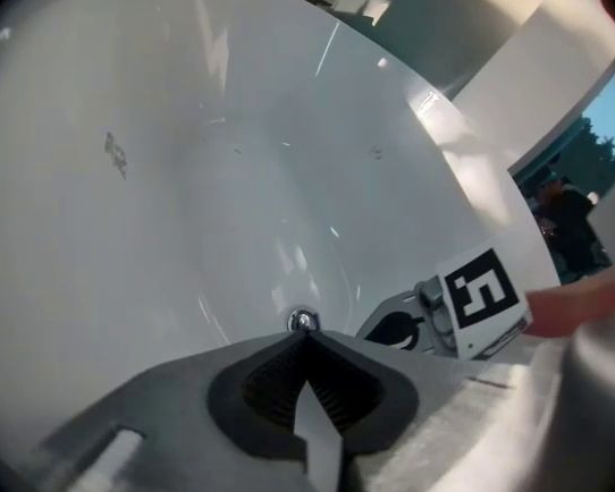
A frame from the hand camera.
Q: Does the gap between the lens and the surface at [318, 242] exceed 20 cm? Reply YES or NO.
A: YES.
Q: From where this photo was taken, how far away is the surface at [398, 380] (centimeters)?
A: 5.0
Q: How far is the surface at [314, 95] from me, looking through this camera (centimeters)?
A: 43.9
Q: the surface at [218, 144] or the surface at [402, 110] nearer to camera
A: surface at [402, 110]
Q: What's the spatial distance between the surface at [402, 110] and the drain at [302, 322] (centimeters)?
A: 53.8
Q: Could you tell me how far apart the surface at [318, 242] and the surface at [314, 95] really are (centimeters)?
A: 46.2
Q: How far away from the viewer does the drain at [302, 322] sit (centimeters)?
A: 34.7
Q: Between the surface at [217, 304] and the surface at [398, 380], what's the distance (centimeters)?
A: 35.4
